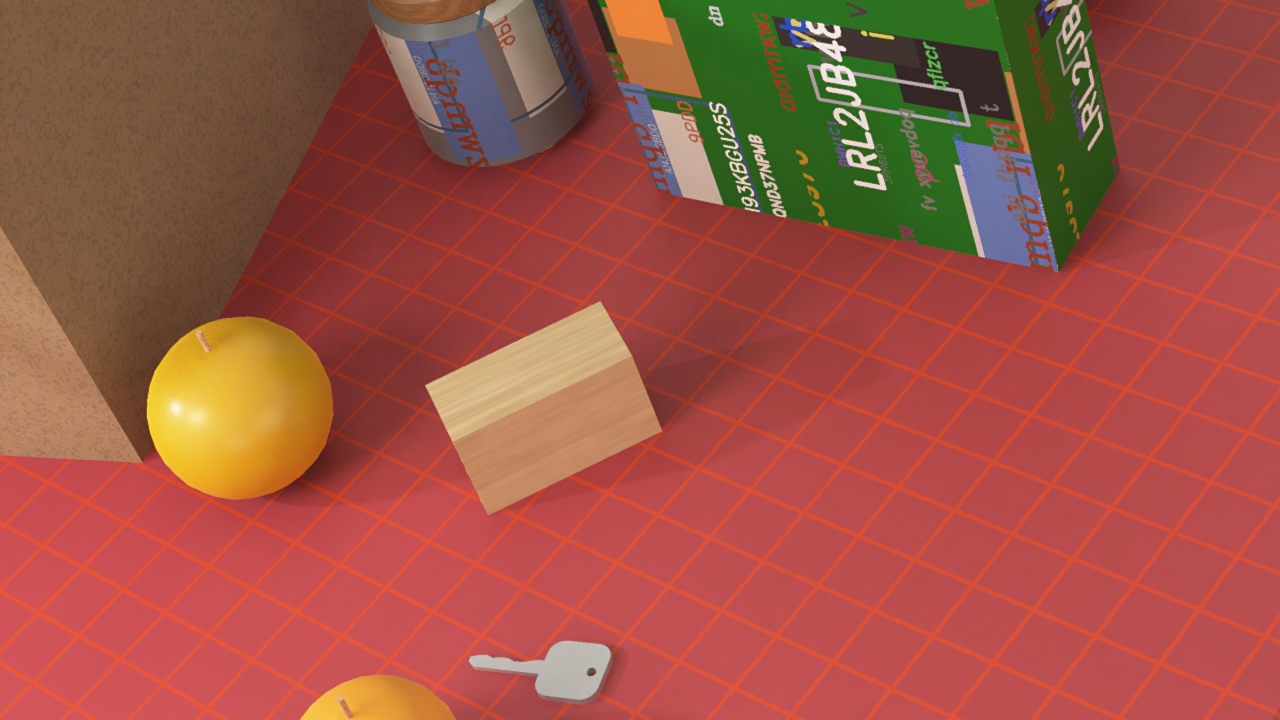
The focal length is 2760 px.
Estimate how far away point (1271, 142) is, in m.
1.116
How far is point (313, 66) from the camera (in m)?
1.291
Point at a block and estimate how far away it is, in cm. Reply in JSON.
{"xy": [545, 407], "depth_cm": 106.8}
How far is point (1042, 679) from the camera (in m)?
0.964
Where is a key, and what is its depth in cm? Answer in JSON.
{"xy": [559, 671], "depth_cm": 102.3}
